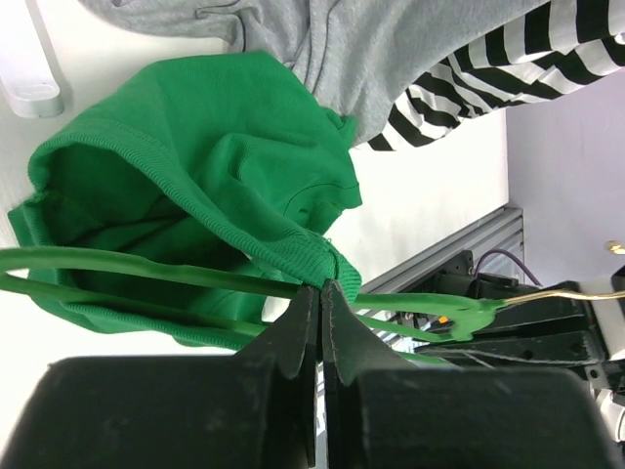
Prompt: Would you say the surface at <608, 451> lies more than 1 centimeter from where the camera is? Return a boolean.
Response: true

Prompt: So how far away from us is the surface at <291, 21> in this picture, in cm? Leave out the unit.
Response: 33.0

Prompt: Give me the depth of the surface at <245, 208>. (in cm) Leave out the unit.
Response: 23.9

